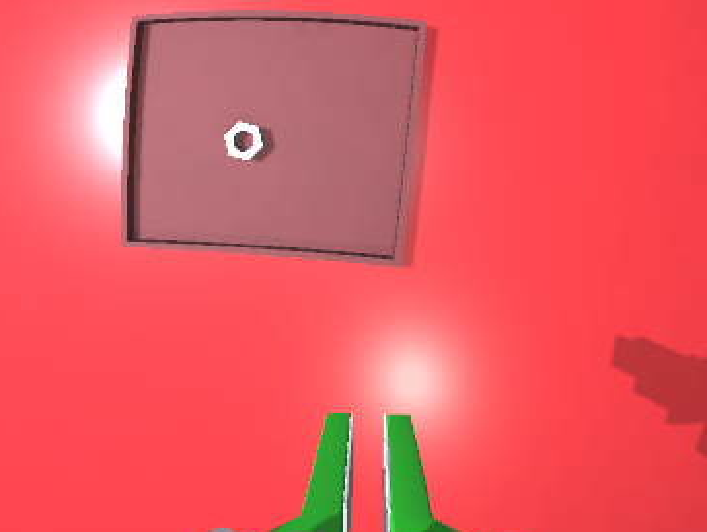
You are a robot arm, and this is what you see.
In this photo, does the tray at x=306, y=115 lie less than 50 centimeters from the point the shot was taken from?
yes
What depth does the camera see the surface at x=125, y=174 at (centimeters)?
37.7 centimeters
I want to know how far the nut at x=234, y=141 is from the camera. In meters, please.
0.378 meters
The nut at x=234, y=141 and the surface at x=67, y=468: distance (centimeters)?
37.5 centimeters
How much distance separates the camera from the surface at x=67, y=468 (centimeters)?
45.8 centimeters
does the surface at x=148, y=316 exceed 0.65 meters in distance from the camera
no
